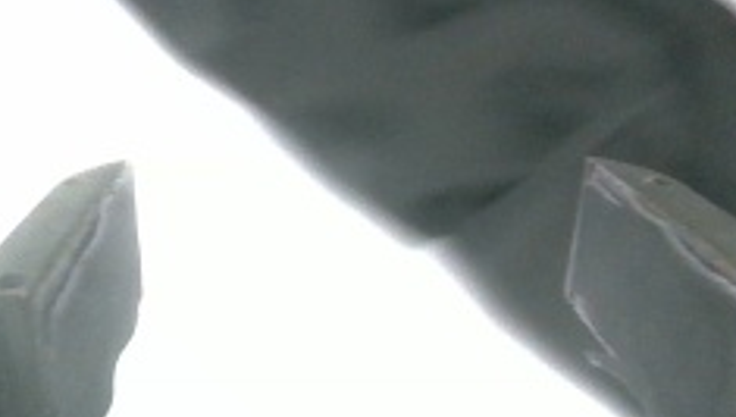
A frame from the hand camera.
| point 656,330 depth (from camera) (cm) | 8.7 |
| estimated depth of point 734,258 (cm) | 7.8 |
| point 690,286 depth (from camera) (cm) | 8.1 |
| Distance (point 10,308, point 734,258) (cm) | 7.5 |
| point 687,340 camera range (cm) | 8.2 |
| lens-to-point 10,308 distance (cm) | 6.2 |
